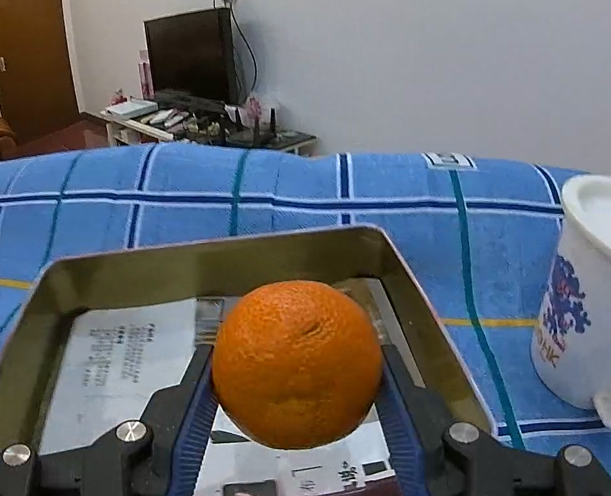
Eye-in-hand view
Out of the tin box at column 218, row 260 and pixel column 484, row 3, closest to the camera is the tin box at column 218, row 260.
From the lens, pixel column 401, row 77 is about 1193mm away.
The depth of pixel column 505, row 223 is 248mm.
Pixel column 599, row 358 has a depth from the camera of 146mm.
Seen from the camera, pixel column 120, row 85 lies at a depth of 2801mm.
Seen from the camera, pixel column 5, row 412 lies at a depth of 134mm.
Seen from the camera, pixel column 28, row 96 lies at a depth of 3308mm.
